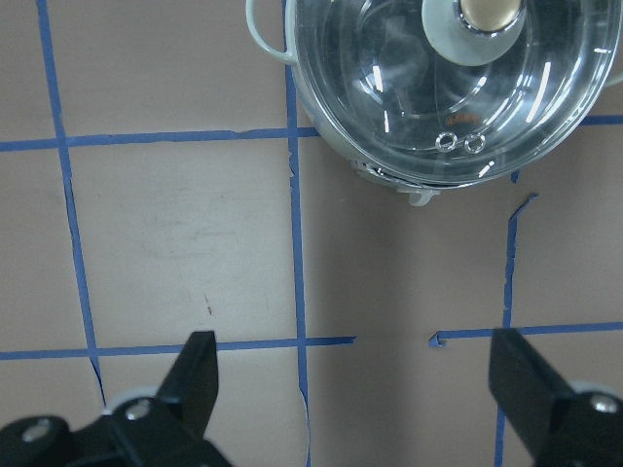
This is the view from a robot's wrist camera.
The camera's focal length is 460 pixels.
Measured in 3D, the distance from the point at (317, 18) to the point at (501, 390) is 11.7 in.
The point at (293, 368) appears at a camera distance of 21.1 in.
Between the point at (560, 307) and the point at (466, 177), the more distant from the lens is the point at (560, 307).
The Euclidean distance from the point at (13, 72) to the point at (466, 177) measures 17.8 in.
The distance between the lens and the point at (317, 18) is 13.5 in.
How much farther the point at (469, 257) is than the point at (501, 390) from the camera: 14.9 in.
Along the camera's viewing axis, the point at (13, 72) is 18.0 in out.
